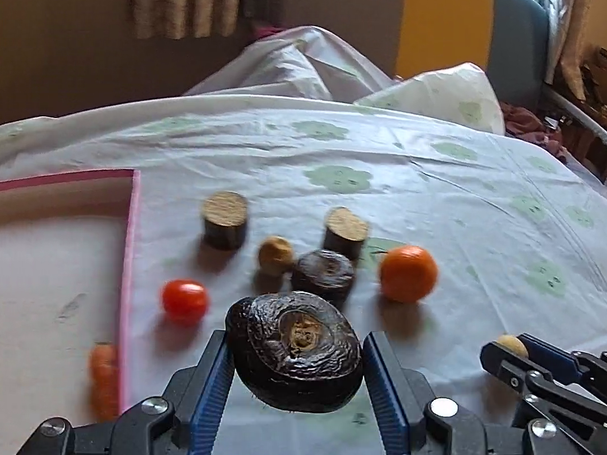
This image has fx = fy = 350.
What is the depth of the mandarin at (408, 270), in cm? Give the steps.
Actual size ≈ 3.9 cm
Edge pixels: (408, 245), (408, 304)
Size in the image = 304 - 245 = 59 px
Depth = focal length × actual size / size in the image = 350 × 3.9 / 59 = 23.1 cm
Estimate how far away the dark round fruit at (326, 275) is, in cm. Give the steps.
Actual size ≈ 3.8 cm
Edge pixels: (296, 263), (352, 286)
Size in the image = √((352 - 296)² + (286 - 263)²) = 61 px
Depth = focal length × actual size / size in the image = 350 × 3.8 / 61 = 21.8 cm
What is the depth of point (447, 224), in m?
0.309
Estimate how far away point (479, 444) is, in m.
0.061
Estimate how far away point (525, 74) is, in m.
1.059
